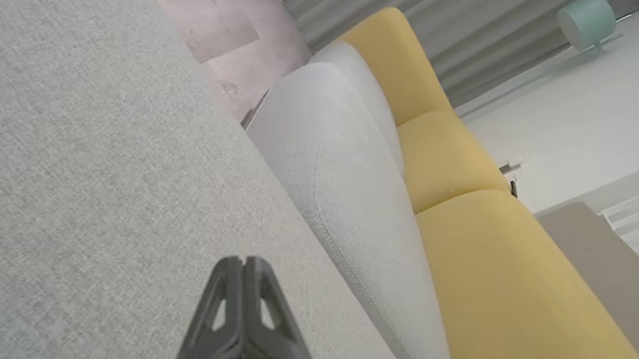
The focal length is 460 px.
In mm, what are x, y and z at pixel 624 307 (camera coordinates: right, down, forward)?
(845, 361, 1369)

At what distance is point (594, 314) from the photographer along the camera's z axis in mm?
1029

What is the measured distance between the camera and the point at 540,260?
1.24 m

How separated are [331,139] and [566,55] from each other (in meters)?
3.13

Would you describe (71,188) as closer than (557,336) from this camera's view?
Yes

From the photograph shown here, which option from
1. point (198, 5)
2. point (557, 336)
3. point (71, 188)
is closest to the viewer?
point (71, 188)

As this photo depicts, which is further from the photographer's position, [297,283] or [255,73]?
[255,73]

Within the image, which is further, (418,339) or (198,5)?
(198,5)

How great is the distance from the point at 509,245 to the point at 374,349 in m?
1.03

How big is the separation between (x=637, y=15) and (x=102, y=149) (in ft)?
13.17

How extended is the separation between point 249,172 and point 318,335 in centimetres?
13.3

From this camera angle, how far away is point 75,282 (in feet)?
0.50

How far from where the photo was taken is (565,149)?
2317 mm

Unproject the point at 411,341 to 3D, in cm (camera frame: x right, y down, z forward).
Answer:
(14.7, 26.0, 73.5)

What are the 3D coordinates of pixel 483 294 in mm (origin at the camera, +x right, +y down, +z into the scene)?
(402, 288, 1183)

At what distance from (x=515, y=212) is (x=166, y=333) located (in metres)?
1.50

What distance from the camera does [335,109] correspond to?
1.09m

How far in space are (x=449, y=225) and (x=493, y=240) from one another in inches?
7.77

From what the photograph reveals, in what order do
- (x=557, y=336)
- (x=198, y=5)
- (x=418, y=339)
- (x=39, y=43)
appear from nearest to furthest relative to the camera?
(x=39, y=43), (x=418, y=339), (x=557, y=336), (x=198, y=5)

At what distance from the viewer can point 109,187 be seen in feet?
0.63

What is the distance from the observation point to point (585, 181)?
1.99 meters

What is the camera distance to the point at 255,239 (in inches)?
11.57

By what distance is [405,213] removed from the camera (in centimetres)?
114.7
